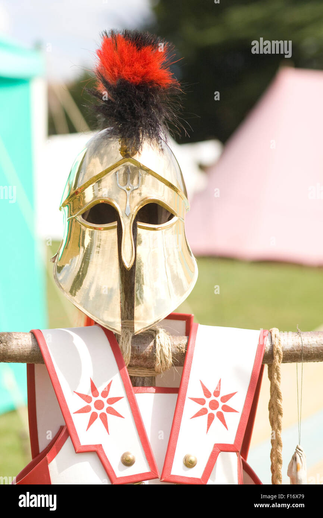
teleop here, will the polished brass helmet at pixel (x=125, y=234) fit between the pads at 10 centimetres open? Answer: No
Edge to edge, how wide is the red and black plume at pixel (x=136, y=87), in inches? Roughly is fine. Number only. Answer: 5
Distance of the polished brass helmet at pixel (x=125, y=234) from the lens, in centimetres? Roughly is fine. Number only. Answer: 120
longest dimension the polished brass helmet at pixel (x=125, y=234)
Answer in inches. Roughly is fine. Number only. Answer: 12
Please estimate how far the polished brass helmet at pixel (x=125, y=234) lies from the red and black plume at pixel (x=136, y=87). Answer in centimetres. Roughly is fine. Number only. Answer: 22
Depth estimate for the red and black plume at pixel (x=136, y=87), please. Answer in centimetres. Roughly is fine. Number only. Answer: 119
